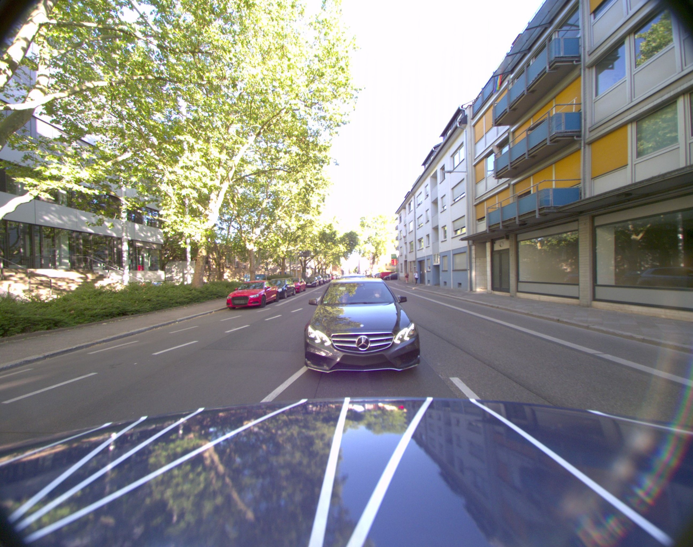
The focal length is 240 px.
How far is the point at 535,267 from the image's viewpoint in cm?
1277

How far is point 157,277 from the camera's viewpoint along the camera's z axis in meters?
26.9

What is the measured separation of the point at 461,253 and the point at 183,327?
61.1 ft

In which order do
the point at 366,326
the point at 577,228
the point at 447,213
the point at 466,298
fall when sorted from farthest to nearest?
the point at 447,213
the point at 466,298
the point at 577,228
the point at 366,326

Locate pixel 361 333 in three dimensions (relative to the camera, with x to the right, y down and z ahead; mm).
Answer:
(191, 823, 3468)

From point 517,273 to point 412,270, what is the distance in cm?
2262

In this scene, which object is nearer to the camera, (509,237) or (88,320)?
(88,320)

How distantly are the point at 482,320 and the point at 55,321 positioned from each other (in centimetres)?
1365

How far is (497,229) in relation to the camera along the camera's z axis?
12043 millimetres

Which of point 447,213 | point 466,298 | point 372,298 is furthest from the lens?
point 447,213

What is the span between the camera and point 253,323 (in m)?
8.94

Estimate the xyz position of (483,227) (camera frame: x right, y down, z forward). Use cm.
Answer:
(894, -320, 1603)

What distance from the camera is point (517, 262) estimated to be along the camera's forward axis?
12830mm

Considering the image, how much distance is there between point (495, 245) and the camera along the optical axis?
48.4 feet

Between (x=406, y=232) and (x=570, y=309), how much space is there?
1249 inches

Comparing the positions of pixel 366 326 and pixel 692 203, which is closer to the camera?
pixel 366 326

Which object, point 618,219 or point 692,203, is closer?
point 692,203

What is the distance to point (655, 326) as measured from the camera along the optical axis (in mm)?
6544

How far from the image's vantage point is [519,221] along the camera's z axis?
1043cm

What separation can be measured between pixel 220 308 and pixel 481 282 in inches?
653

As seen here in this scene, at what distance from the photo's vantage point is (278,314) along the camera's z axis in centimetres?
1074

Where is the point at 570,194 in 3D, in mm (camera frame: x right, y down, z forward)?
(8251, -3030, 9038)

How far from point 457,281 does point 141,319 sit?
2015 cm
